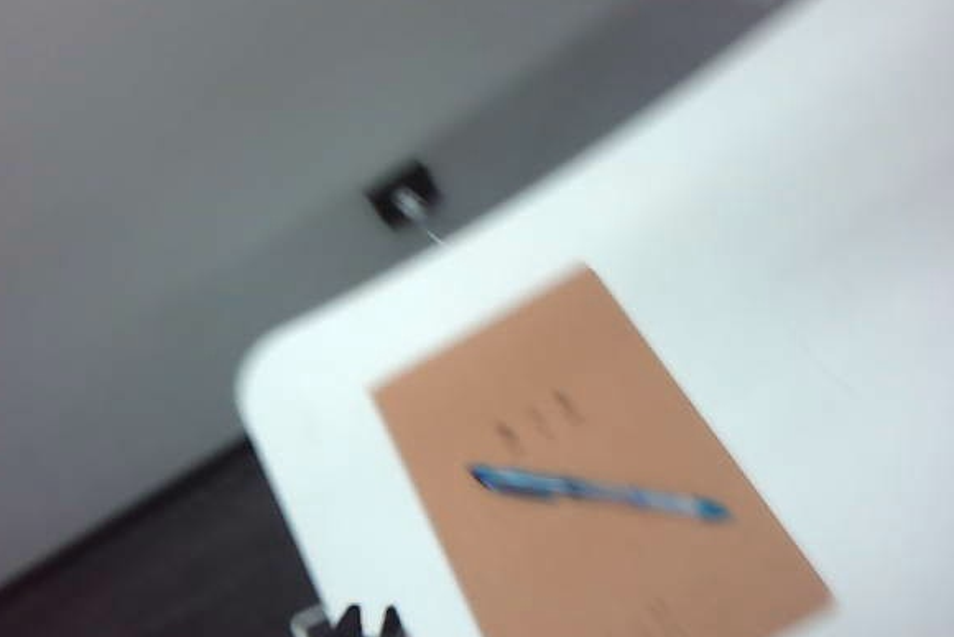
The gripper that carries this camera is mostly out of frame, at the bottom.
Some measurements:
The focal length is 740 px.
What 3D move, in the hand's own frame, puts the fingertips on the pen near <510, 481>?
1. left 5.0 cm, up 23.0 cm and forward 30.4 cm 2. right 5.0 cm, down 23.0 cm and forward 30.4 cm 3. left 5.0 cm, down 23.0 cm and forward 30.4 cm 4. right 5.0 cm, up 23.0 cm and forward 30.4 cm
2
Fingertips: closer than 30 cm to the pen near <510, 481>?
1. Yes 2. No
2
